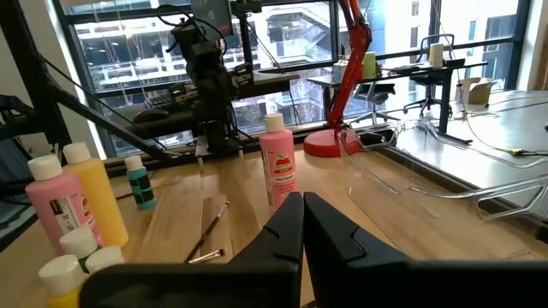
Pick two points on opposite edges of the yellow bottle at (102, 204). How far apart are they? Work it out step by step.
True size ~ 16.4 cm
Edges: (72, 143), (122, 245)
Size in pixels = sqrt((122 - 72)**2 + (245 - 143)**2) = 114 px
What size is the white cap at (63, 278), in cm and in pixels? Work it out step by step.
True size ~ 3.2 cm
Edges: (54, 259), (70, 291)
Size in pixels = sqrt((70 - 54)**2 + (291 - 259)**2) = 36 px
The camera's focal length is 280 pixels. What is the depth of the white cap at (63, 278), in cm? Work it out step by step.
Distance = focal length * true size / size in pixels = 280 * 3.2 / 36 = 24.9 cm
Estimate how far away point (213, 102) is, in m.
0.588
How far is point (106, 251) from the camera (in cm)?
24.7
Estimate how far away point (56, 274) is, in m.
0.226
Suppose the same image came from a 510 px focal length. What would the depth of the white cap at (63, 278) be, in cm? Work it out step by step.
Distance = focal length * true size / size in pixels = 510 * 3.2 / 36 = 45.3 cm
